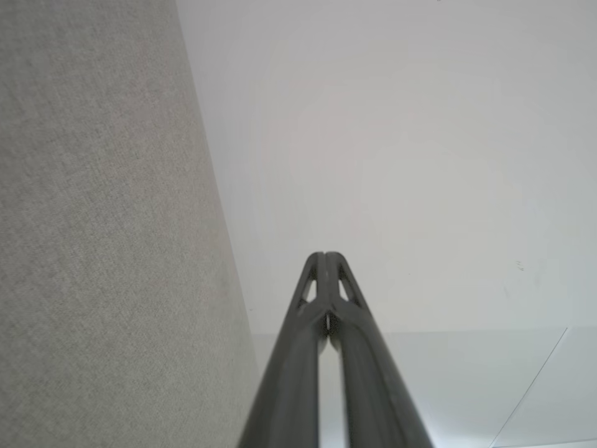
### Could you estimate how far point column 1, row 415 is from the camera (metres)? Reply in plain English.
Maybe 0.149 m.

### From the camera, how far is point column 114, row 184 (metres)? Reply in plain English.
Roughly 0.220 m from the viewpoint.

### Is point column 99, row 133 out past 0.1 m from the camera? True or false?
True

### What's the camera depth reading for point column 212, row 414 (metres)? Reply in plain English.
About 0.379 m.

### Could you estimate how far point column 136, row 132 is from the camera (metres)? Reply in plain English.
Point column 136, row 132 sits about 0.244 m away.

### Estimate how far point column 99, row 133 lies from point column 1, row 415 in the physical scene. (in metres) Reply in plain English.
Roughly 0.159 m in a straight line.

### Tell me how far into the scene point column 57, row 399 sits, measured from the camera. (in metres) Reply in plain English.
Point column 57, row 399 sits about 0.177 m away.

